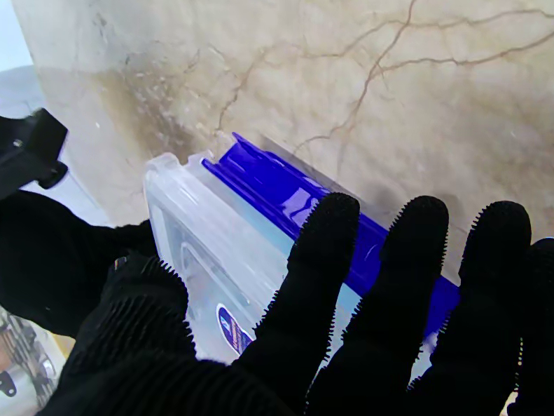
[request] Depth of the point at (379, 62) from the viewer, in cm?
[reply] 15.9 cm from the camera.
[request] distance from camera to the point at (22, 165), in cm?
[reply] The depth is 22.0 cm.
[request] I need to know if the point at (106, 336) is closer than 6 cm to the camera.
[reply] no
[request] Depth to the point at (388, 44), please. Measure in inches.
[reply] Close to 6.0 in.
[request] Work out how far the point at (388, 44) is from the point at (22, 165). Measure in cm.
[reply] My estimate is 19.3 cm.
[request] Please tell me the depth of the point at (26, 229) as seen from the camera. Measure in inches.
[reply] 10.1 in.
